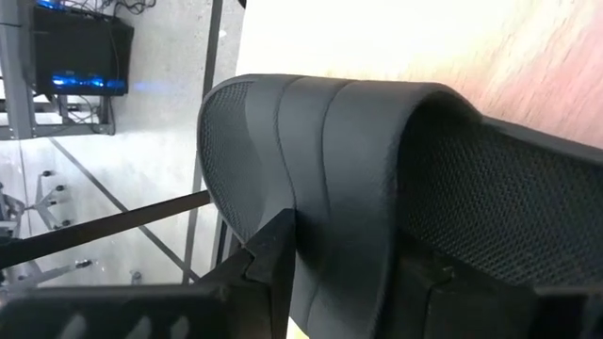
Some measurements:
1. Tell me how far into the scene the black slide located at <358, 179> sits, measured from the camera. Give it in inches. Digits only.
3.1
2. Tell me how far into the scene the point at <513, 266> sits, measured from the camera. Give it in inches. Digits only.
3.3
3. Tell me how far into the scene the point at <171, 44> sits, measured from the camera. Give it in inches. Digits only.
65.7
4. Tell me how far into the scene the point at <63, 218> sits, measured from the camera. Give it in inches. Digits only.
129.0
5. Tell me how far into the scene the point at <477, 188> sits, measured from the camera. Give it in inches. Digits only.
3.4
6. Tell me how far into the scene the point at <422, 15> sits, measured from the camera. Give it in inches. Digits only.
4.5
